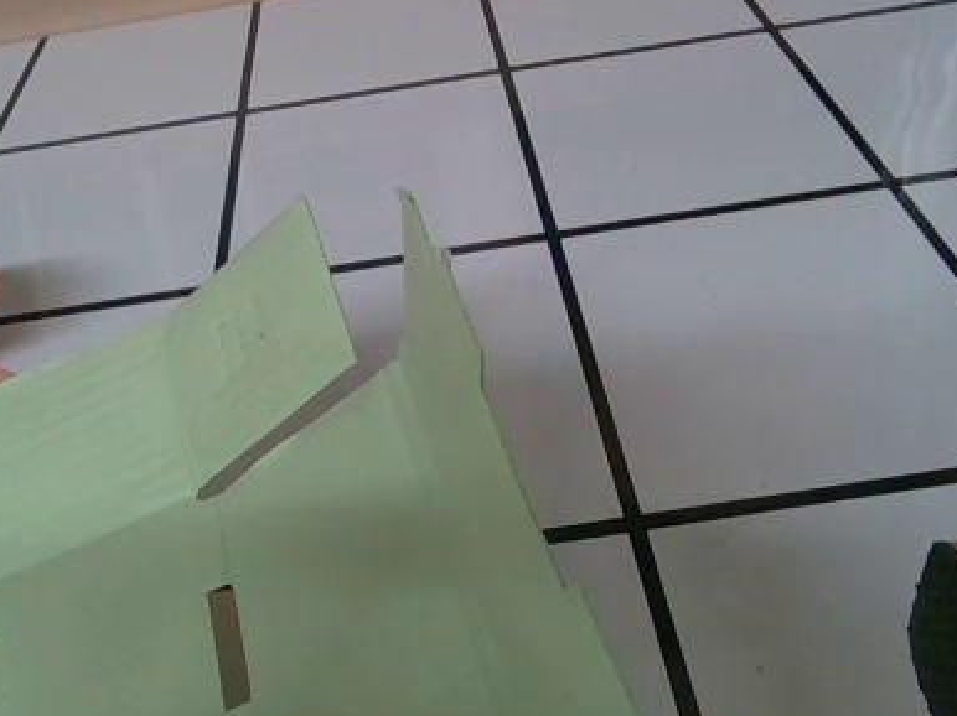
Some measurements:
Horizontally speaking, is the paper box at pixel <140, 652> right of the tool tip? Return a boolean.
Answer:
false
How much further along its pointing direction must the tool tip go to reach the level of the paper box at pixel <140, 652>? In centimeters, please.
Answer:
6.9 cm
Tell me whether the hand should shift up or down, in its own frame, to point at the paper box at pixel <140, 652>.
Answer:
down
